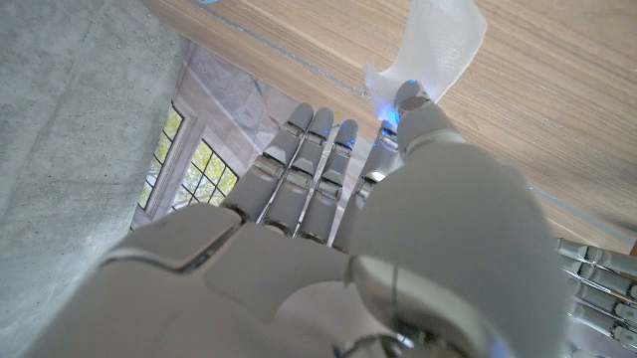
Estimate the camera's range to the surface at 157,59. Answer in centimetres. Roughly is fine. roughly 71cm
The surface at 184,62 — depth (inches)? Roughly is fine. roughly 27in
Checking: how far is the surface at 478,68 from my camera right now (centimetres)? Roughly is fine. roughly 22cm
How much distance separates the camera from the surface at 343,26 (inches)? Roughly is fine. roughly 10in
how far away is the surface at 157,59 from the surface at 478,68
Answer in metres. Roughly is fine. roughly 0.89m
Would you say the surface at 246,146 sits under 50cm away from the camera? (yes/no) no
